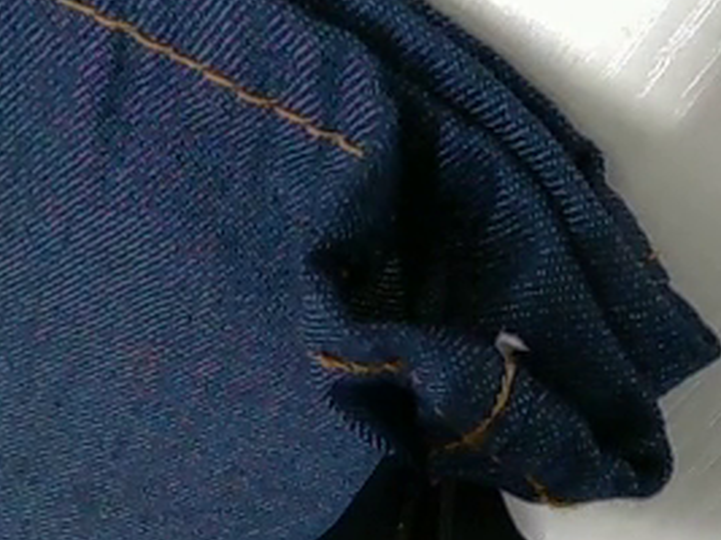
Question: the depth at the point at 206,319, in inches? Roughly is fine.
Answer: 6

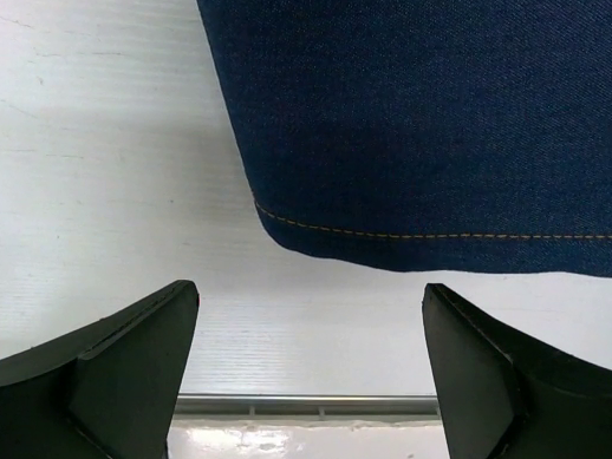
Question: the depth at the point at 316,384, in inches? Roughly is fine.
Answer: 12

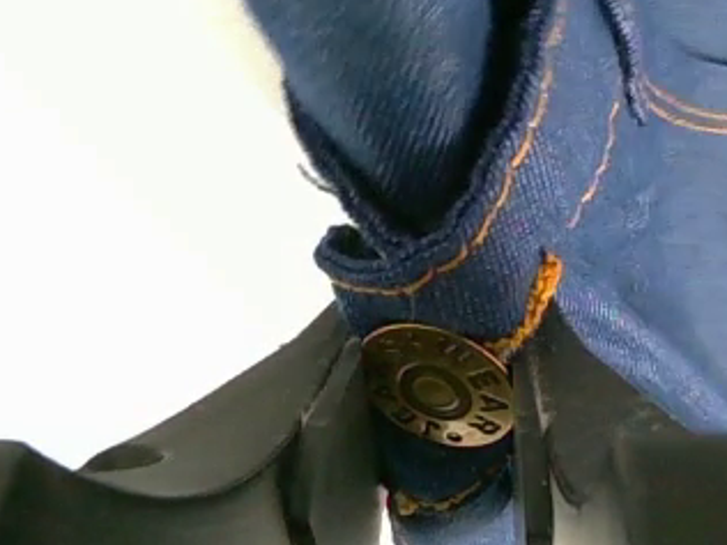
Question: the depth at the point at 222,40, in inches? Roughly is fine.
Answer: 8

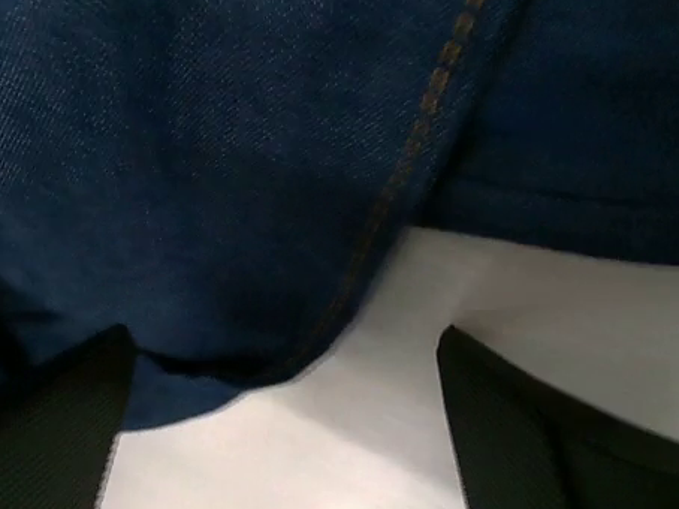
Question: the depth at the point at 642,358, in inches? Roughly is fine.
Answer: 5

